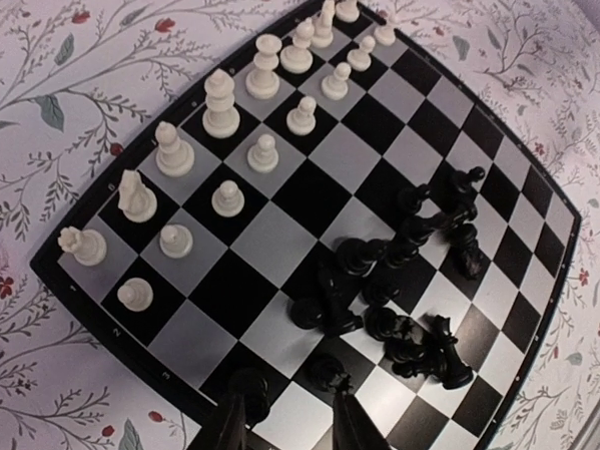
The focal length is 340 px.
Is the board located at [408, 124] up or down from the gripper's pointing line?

up

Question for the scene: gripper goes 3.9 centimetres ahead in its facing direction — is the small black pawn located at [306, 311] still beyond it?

yes

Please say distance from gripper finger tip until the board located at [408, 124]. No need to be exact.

17 centimetres

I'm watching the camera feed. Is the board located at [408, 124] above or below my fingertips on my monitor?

above

